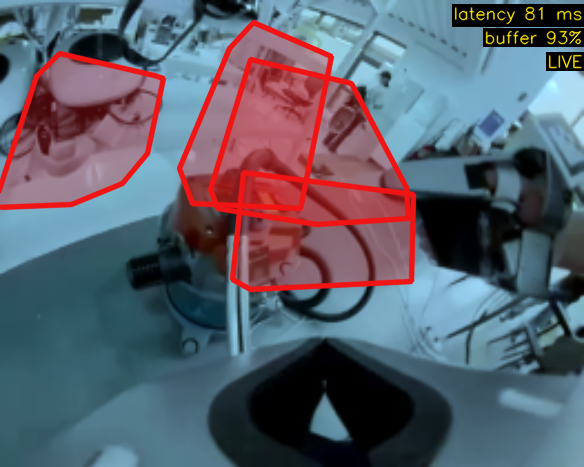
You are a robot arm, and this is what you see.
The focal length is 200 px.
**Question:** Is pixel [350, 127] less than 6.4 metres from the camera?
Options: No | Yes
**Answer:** Yes

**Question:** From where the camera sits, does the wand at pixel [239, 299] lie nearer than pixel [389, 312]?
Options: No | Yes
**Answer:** Yes

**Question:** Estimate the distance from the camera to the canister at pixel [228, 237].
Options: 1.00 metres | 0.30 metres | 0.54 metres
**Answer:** 0.30 metres

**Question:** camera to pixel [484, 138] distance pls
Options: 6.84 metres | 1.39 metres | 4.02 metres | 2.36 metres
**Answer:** 2.36 metres

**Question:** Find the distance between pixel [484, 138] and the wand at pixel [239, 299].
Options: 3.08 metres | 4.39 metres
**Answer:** 4.39 metres

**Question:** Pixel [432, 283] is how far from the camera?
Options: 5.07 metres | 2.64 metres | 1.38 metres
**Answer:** 1.38 metres

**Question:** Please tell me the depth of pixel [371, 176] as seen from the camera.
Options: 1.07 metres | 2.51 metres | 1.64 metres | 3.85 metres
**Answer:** 2.51 metres

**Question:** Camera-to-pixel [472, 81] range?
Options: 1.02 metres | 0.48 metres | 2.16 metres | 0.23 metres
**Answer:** 2.16 metres

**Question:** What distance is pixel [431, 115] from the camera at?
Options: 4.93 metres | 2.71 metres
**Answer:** 2.71 metres

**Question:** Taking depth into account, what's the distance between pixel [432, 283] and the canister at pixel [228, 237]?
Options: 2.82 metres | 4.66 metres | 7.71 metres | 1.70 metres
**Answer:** 1.70 metres

